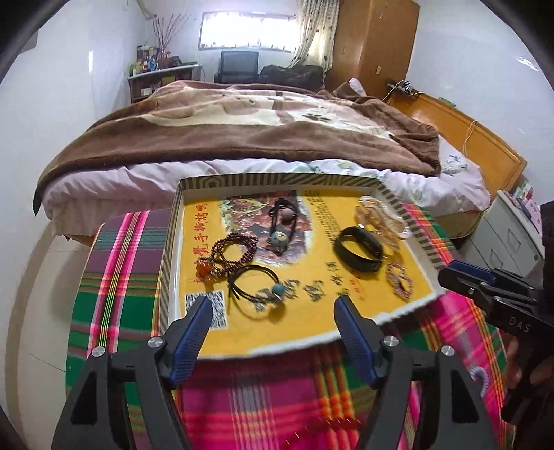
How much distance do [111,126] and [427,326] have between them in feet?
2.84

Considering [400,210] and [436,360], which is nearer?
[436,360]

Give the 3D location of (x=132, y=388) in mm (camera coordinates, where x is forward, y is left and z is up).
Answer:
(121, 124, -127)

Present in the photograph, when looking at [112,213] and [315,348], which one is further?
[112,213]

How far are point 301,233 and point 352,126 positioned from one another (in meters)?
0.89

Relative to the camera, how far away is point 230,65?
1697 millimetres

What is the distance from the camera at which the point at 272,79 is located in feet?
5.57

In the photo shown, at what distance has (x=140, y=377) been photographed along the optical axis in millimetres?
52

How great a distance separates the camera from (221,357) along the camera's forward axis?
158 millimetres

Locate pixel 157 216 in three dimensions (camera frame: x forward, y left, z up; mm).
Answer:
(259, 160, 36)

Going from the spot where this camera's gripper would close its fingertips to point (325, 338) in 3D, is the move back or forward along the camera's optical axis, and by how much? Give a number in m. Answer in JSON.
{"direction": "forward", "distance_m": 0.045}

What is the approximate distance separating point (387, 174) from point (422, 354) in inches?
23.47

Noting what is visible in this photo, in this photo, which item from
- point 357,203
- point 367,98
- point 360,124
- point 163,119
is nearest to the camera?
point 357,203

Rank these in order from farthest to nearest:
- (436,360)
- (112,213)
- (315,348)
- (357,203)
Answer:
(112,213) → (357,203) → (315,348) → (436,360)

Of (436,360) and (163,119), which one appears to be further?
(163,119)

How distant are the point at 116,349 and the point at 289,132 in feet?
2.31

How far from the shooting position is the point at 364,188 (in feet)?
1.12

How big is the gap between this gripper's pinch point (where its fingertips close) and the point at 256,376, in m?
0.08

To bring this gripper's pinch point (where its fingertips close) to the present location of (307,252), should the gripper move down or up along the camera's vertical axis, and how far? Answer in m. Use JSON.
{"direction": "up", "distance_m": 0.024}

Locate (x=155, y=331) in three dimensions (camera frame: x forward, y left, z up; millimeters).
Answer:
(163, 110, -82)

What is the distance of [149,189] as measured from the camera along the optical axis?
40.3cm

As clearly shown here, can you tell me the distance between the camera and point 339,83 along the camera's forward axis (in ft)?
5.50

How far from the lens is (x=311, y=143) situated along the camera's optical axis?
1.983 ft

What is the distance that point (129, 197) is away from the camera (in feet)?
1.30

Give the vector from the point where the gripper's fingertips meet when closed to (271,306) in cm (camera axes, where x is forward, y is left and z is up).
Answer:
(6.4, 0.2, -2.6)

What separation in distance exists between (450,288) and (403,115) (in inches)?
59.72

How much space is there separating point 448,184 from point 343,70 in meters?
1.76
